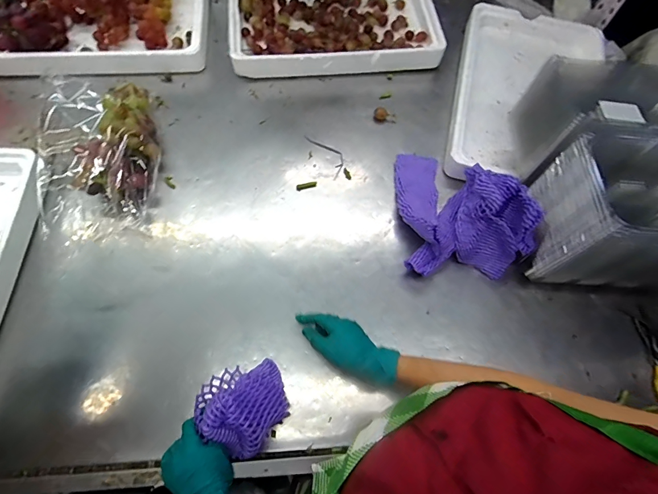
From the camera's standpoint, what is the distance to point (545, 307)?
644mm

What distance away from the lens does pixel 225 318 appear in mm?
614

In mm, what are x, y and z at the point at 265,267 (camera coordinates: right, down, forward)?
(-112, 36, 645)

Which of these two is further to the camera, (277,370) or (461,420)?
(277,370)

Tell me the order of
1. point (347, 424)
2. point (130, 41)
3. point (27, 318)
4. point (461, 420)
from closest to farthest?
point (461, 420) → point (347, 424) → point (27, 318) → point (130, 41)

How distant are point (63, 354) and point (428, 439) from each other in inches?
23.20

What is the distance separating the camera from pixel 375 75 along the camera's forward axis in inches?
34.36

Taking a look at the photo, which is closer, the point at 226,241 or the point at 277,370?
the point at 277,370

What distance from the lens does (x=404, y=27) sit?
0.934 meters

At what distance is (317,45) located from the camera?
83.5 cm

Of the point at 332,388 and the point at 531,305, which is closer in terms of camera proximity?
the point at 332,388

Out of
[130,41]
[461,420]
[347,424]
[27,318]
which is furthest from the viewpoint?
[130,41]

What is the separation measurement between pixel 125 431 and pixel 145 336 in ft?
0.452

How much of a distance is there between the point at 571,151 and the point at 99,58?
928 mm

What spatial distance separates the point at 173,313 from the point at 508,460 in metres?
0.538

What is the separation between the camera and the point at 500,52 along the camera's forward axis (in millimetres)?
866

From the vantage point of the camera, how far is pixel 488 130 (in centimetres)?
79.5

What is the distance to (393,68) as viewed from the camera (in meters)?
0.867

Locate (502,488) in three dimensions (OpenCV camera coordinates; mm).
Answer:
(98, 136, 207)

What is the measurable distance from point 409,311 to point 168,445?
1.373 feet

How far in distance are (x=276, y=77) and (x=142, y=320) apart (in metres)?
0.593

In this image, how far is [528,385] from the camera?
1.342ft

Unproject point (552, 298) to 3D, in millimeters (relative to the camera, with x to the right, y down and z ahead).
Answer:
(398, 92, 652)
